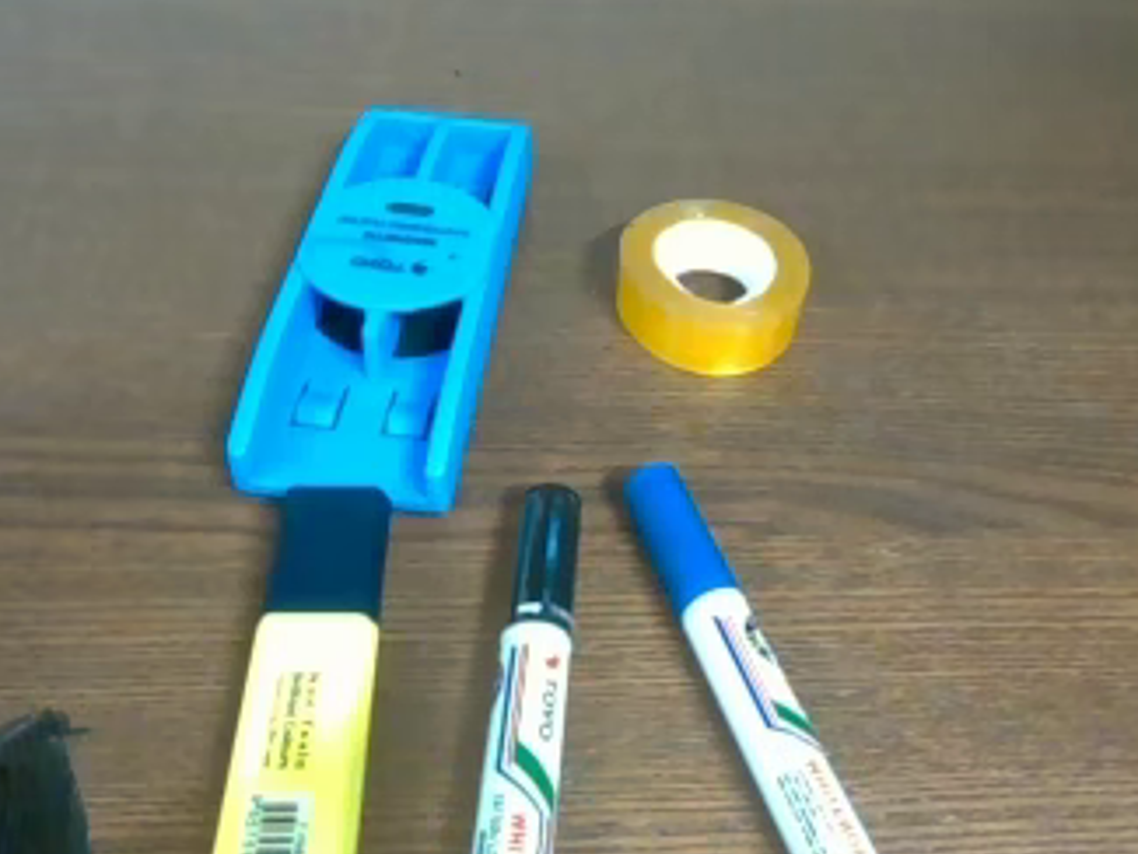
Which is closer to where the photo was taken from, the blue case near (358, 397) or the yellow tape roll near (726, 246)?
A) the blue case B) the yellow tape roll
A)

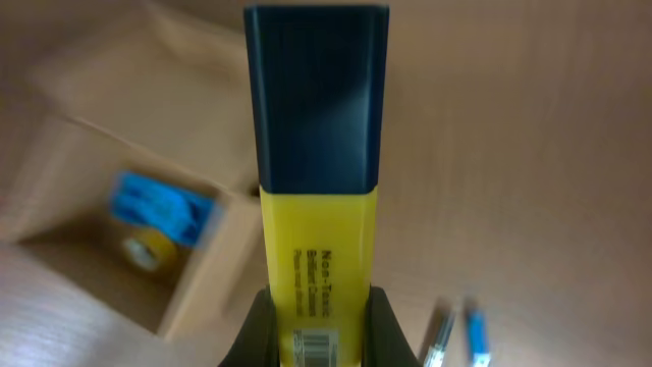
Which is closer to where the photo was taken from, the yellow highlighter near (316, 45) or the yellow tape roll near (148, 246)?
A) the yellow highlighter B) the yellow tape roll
A)

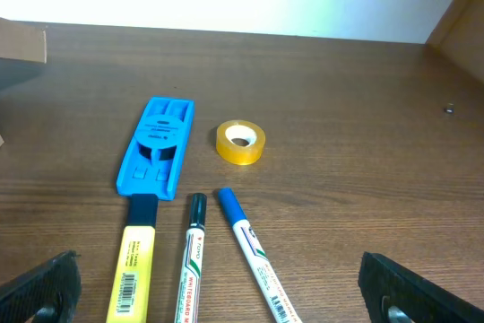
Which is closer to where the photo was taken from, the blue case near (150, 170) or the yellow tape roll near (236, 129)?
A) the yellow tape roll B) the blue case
B)

